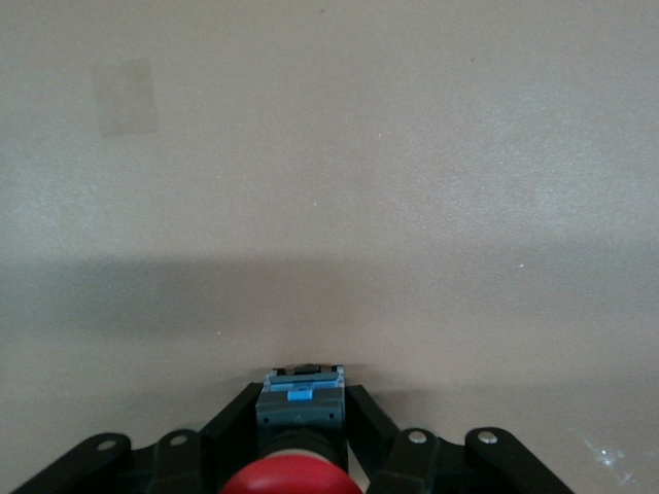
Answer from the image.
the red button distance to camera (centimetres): 9.1
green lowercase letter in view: no
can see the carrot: no
